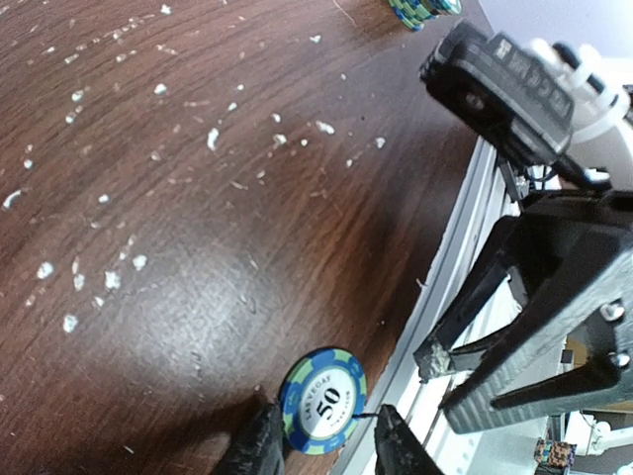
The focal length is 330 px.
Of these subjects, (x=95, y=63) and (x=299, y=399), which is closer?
(x=95, y=63)

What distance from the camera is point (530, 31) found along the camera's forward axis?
0.367m

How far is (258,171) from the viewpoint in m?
0.098

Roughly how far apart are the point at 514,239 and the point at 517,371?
0.063 meters

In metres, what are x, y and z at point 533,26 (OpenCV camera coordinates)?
(0.314, -0.333, 0.358)

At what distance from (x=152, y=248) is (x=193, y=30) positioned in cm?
6.8

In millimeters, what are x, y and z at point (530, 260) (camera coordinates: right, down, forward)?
(90, 6, 128)

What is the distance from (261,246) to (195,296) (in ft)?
0.083

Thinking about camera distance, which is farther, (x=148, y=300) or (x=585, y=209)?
(x=585, y=209)

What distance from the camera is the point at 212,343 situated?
8.5 cm

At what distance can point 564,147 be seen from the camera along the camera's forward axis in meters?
0.083

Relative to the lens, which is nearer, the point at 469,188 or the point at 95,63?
the point at 95,63

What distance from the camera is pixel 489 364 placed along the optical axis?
8.9 cm

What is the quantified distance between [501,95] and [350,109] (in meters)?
0.065

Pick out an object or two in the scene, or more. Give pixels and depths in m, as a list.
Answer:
- brown table (178,198): 0.081 m

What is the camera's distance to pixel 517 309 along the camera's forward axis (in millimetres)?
270

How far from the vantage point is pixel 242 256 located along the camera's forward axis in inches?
3.67

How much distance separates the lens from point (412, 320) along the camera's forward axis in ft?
0.496
